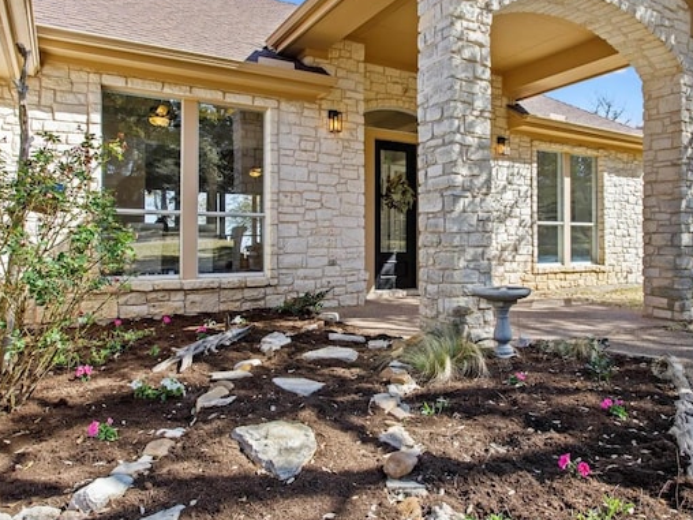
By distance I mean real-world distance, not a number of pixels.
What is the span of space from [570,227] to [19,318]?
345 inches

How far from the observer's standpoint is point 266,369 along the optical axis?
137 inches

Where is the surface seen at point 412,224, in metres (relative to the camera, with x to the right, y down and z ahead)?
(1.09, -0.58, 7.94)

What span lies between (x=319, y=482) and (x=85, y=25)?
16.9ft

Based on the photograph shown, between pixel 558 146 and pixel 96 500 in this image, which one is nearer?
pixel 96 500

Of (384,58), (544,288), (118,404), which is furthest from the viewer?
(544,288)

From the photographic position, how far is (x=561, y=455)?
7.22 feet

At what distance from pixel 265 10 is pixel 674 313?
7.04 metres

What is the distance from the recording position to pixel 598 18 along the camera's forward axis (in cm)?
501

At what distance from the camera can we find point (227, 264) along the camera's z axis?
5.82 m

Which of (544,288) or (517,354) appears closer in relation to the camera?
(517,354)

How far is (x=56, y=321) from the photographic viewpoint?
2.75m

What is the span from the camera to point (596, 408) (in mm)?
2735

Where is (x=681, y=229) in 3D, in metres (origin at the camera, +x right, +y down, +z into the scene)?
(3.81, -0.34, 5.44)

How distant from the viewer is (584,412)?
267cm

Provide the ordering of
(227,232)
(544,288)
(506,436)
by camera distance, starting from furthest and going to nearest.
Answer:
(544,288) > (227,232) > (506,436)

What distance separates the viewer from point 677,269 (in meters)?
5.44

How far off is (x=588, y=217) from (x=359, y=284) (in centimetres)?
544

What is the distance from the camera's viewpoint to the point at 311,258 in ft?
20.3

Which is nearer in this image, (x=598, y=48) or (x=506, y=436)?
(x=506, y=436)

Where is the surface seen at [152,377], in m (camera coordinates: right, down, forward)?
(-1.30, 0.78, 3.31)

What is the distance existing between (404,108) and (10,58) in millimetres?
4921

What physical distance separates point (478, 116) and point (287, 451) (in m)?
2.98
